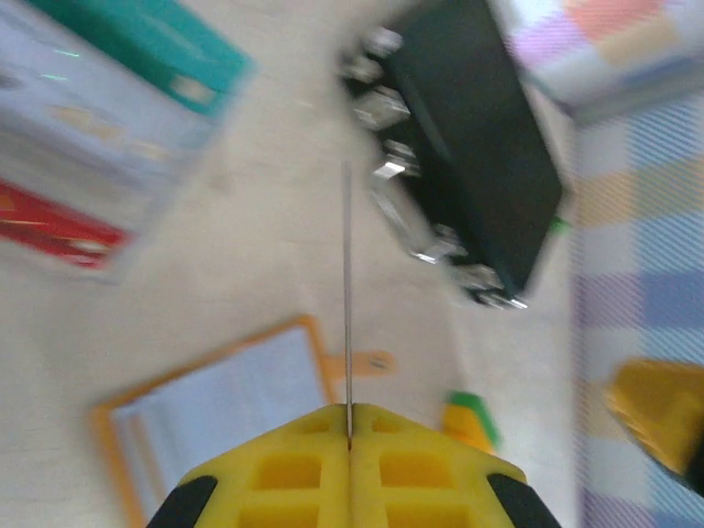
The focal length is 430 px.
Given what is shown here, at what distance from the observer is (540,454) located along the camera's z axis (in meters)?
0.58

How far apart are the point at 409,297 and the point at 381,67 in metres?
0.21

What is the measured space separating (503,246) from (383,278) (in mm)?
126

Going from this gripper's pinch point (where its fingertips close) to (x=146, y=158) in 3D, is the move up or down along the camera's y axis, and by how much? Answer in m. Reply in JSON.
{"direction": "up", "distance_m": 0.085}

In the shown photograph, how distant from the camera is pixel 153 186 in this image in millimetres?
215

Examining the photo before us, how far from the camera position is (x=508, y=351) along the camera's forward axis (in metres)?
0.54

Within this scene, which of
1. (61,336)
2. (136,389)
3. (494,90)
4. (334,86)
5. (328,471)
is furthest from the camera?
(494,90)

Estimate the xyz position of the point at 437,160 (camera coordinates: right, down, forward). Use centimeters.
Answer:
(8.0, -9.2, 37.7)

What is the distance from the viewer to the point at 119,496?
240mm

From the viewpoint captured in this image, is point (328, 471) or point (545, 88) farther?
point (545, 88)

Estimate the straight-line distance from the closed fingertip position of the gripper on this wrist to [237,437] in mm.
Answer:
217

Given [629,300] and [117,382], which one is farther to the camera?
[629,300]

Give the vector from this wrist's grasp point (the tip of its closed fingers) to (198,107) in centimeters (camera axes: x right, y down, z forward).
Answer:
(-6.9, -10.9, 10.7)

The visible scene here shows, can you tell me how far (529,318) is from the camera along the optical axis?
1.918 feet

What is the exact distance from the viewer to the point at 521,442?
0.55m

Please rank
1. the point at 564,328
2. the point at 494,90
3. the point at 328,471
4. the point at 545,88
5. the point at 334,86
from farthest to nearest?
the point at 545,88, the point at 564,328, the point at 494,90, the point at 334,86, the point at 328,471

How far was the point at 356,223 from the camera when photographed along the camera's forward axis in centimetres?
38.3

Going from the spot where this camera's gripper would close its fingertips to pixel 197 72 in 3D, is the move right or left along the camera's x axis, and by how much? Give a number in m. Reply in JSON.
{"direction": "left", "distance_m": 0.067}

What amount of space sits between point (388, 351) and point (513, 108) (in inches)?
11.44

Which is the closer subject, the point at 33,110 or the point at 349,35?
the point at 33,110

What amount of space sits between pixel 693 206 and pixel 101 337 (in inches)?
31.07

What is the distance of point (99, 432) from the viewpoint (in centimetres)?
23.6

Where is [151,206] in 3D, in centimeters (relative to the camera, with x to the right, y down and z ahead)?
(-12.0, -3.7, 26.6)

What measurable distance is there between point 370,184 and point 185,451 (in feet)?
0.86

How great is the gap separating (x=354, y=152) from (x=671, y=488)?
2.189 ft

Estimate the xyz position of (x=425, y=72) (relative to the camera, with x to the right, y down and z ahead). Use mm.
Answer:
(66, -162, 359)

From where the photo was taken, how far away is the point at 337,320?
35.8cm
